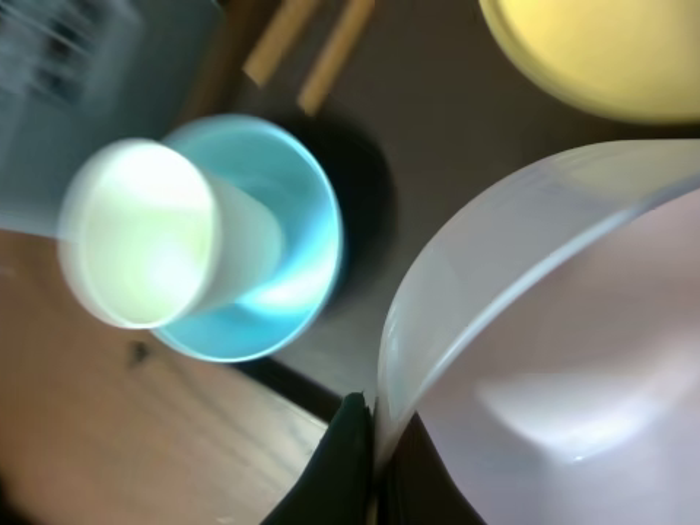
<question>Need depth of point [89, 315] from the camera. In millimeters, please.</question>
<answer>307 mm</answer>
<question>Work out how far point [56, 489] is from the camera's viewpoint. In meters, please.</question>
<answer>0.310 m</answer>
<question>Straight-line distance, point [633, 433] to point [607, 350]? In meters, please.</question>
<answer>0.027 m</answer>
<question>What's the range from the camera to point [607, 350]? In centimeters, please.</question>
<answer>12.9 cm</answer>
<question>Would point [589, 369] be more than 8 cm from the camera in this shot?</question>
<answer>Yep</answer>
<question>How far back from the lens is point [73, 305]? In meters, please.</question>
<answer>0.310 m</answer>
